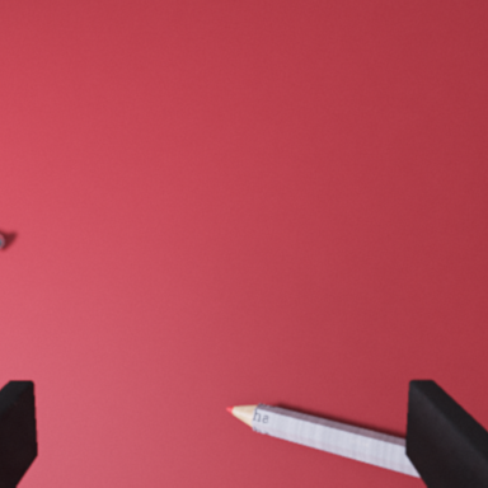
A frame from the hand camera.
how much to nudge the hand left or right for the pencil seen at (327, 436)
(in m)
Right by 0.039 meters
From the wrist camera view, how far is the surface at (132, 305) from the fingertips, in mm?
Approx. 150 millimeters
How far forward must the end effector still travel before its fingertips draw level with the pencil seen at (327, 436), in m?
Approx. 0.060 meters
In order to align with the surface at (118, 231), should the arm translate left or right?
Left
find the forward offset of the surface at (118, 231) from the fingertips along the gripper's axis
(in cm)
Approx. 17.4 centimeters
